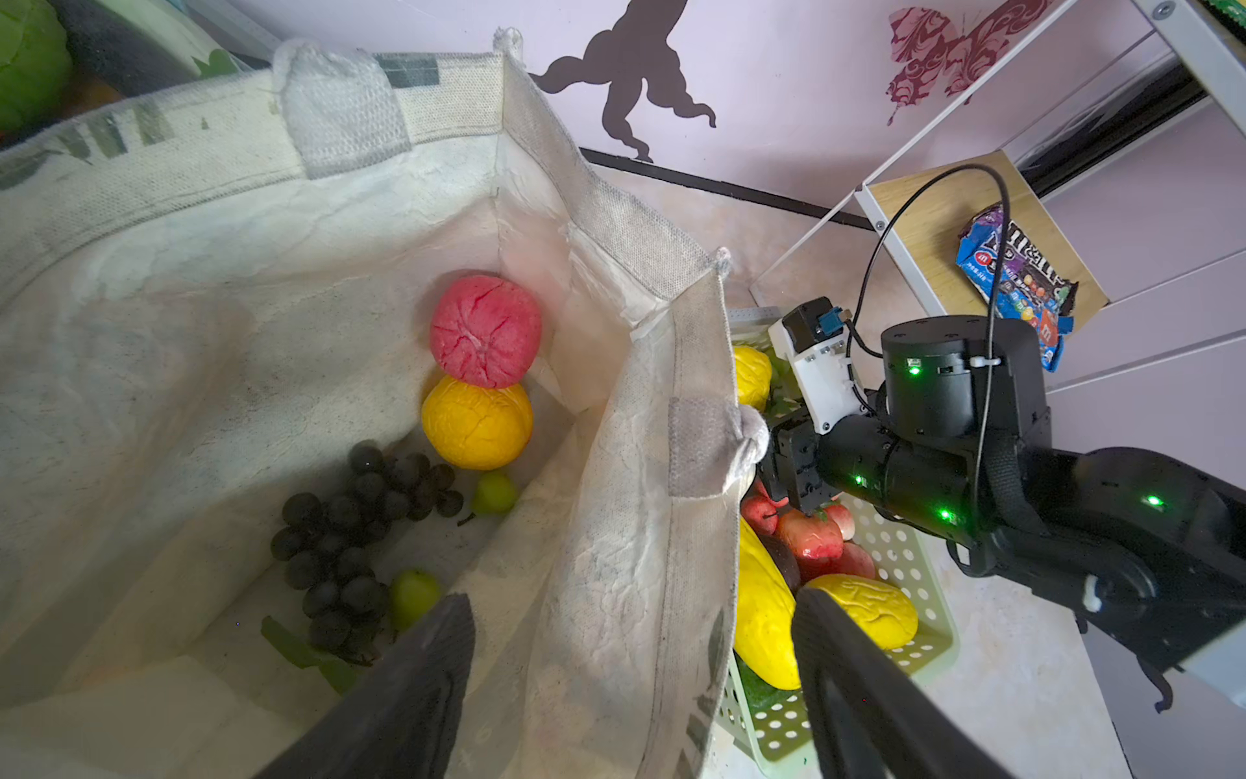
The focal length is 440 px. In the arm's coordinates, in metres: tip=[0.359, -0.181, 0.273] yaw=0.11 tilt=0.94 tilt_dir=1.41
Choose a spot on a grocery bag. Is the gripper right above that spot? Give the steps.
Grocery bag: at (244, 225)
Where the gripper would land: (511, 598)
Error right in the image ≈ -0.124 m
Error up in the image ≈ 0.116 m
Image right, in the arm's axes = (cos(yaw), sin(yaw)) = (cos(0.11), sin(0.11)) = (0.994, 0.110)
Image up, in the arm's axes = (-sin(yaw), cos(yaw)) = (-0.110, 0.994)
Move = error right × image right + error up × image up = -0.124 × (0.994, 0.110) + 0.116 × (-0.110, 0.994) = (-0.136, 0.102) m
Goal = tip + move = (0.359, -0.181) + (-0.136, 0.102) = (0.223, -0.079) m
Distance to move = √((-0.136)² + 0.102²) = 0.170 m
Lined up (within 0.02 m)? 0.170 ≥ 0.02, so no
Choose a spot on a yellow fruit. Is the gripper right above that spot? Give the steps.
Yellow fruit: at (477, 423)
Where the gripper would land: (511, 598)
Error right in the image ≈ -0.035 m
Error up in the image ≈ 0.097 m
Image right, in the arm's axes = (cos(yaw), sin(yaw)) = (cos(0.11), sin(0.11)) = (0.994, 0.110)
Image up, in the arm's axes = (-sin(yaw), cos(yaw)) = (-0.110, 0.994)
Move = error right × image right + error up × image up = -0.035 × (0.994, 0.110) + 0.097 × (-0.110, 0.994) = (-0.045, 0.093) m
Goal = tip + move = (0.359, -0.181) + (-0.045, 0.093) = (0.314, -0.088) m
Distance to move = √((-0.045)² + 0.093²) = 0.103 m
Lined up (within 0.02 m)? 0.103 ≥ 0.02, so no
